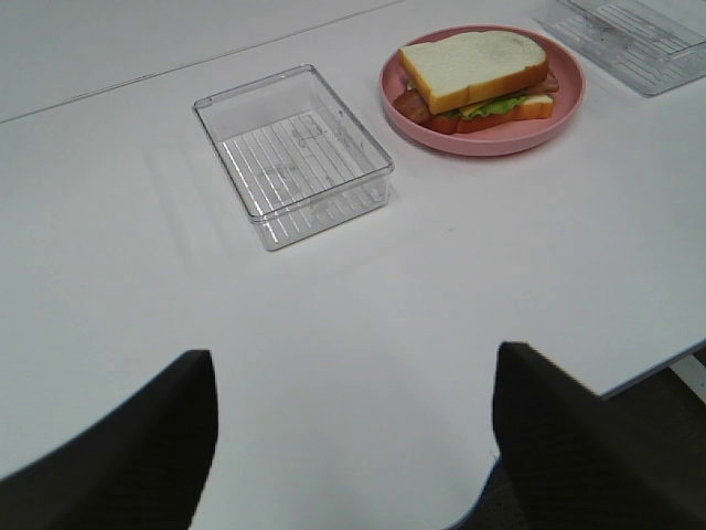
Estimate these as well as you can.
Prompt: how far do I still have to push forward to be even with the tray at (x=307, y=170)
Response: 431 mm

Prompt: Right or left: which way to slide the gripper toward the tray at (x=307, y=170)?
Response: Left

